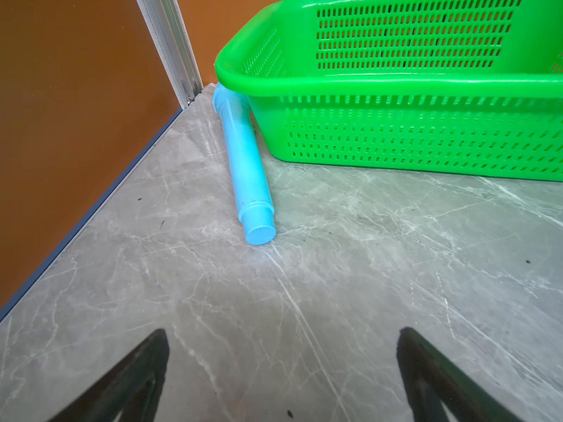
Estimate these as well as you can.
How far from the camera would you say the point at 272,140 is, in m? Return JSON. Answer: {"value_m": 0.233}
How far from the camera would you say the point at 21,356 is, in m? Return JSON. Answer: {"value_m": 0.167}
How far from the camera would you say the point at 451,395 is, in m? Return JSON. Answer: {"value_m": 0.067}
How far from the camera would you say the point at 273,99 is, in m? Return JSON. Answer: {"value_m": 0.188}
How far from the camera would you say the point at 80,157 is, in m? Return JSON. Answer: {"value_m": 0.271}
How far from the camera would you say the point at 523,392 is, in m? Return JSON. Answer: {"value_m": 0.126}
